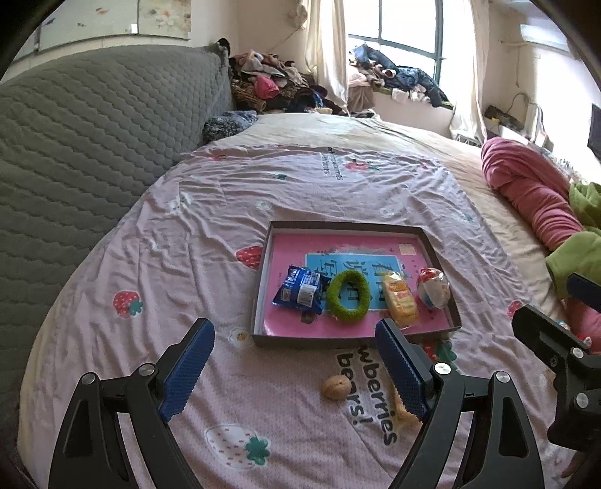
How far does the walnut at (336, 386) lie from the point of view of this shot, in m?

roughly 0.237 metres

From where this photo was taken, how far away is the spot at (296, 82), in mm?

roughly 1455 millimetres

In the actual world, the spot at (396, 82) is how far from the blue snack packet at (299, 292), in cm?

roughly 280.4 centimetres

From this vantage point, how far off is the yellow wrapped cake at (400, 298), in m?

roughly 0.306 metres

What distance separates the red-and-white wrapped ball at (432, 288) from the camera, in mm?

roughly 298 millimetres

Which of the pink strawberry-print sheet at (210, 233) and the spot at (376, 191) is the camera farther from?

the spot at (376, 191)

